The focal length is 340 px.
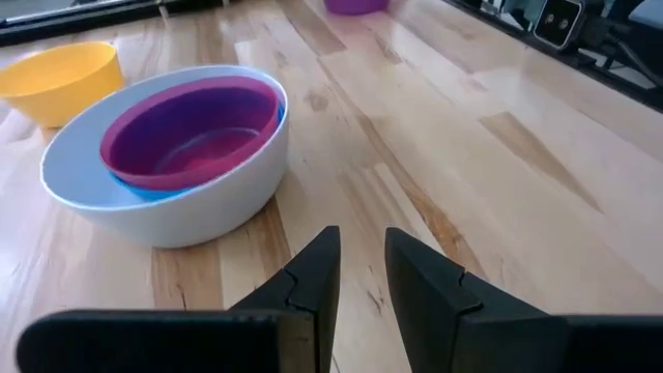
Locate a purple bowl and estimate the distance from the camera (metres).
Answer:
(192, 131), 0.282 metres

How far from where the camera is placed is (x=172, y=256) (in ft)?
0.728

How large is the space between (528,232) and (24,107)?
449mm

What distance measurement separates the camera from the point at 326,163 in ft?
0.889

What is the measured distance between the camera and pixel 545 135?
0.270 m

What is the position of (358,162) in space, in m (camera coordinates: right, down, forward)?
(0.020, -0.022, 0.268)

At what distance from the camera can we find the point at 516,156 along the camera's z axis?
0.256 metres

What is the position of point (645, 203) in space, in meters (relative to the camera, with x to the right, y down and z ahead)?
(0.202, 0.009, 0.215)

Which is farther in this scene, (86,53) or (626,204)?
(86,53)

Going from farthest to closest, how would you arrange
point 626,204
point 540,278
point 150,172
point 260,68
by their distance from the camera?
1. point 260,68
2. point 150,172
3. point 626,204
4. point 540,278

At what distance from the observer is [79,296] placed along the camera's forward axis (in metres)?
0.206

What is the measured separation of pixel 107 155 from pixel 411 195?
8.03 inches

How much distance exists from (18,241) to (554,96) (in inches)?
17.91

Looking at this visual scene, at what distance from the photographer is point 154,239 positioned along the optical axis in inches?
7.88

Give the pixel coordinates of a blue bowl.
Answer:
(155, 194)

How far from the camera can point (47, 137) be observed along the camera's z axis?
0.341m

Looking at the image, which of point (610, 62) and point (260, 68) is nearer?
point (610, 62)

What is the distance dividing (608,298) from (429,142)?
156mm

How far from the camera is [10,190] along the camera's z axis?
28.5 cm
